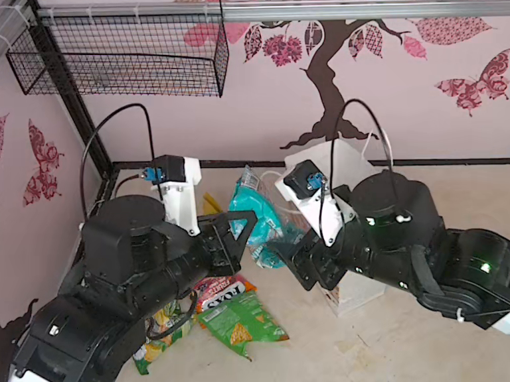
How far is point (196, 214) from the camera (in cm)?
53.3
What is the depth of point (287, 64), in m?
1.071
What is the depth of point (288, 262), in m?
0.529
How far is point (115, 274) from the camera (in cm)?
42.1
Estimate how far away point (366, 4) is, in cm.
94.8
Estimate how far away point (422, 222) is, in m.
0.429
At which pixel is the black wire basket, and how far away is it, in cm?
(162, 46), 109.2 cm
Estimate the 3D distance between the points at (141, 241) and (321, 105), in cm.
81.1
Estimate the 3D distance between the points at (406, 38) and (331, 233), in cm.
65.4
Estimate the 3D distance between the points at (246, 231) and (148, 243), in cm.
19.0
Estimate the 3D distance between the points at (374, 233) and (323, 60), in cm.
71.0
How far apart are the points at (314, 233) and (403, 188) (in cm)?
13.3
